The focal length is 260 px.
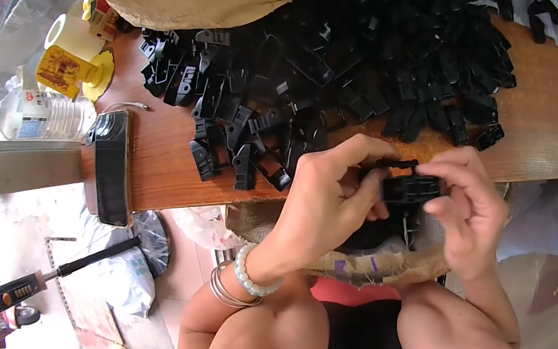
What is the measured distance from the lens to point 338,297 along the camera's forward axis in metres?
0.460

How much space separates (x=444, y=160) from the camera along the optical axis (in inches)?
6.48

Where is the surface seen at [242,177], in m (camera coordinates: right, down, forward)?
(-0.039, 0.003, 0.274)

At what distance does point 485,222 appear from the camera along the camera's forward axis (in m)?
0.144

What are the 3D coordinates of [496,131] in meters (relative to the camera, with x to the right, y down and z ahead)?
(0.236, -0.055, 0.213)

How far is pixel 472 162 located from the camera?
6.10 inches

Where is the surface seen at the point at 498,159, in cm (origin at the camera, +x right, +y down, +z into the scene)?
(25.0, -2.4, 22.2)

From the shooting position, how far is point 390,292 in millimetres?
472

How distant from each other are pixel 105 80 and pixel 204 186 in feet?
0.855

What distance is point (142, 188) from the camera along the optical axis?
0.327 m

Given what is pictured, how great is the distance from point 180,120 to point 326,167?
0.715 ft

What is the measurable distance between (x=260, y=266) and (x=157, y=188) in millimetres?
193

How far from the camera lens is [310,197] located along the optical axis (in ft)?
0.583

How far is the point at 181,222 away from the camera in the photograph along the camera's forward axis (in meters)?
0.650

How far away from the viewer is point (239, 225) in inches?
13.25
